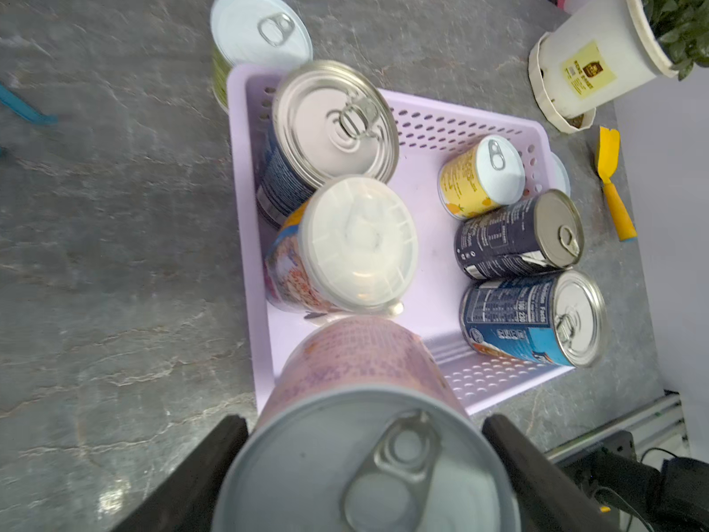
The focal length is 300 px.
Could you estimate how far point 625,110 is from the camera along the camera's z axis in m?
0.603

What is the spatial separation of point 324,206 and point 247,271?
0.245 ft

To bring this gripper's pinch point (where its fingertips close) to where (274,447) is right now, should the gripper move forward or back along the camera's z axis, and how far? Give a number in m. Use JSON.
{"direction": "back", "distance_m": 0.023}

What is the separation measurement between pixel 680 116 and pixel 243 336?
813mm

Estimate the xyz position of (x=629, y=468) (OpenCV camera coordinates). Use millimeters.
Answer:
(356, 246, 383)

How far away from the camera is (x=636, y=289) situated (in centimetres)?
55.4

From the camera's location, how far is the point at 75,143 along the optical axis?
0.724ft

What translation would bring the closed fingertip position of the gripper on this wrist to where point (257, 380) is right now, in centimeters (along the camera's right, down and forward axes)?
(-5.9, 1.4, 8.3)

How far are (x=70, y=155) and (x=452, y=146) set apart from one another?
13.77 inches

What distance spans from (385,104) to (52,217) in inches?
9.52

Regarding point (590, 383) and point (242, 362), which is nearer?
point (242, 362)

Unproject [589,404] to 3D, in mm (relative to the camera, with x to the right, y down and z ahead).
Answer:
(354, 194, 446)

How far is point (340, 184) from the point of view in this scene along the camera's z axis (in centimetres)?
14.6

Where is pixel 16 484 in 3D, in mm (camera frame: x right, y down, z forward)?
(-209, 126, 189)

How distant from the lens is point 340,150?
184mm

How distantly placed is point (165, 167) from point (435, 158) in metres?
0.284

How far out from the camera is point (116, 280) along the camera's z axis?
222 millimetres

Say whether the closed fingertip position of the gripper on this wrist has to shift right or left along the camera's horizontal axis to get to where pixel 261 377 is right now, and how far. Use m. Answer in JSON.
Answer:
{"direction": "left", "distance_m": 0.057}

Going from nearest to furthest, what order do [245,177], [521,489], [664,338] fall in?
[521,489]
[245,177]
[664,338]

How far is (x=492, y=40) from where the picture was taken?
1.485 feet

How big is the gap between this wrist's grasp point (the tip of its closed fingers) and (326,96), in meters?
0.171

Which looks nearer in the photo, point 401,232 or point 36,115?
point 401,232

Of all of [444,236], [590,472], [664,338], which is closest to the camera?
[444,236]

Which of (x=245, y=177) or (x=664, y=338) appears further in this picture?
(x=664, y=338)

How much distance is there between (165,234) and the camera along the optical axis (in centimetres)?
23.8

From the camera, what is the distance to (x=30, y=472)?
19.2 centimetres

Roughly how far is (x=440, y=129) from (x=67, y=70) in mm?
312
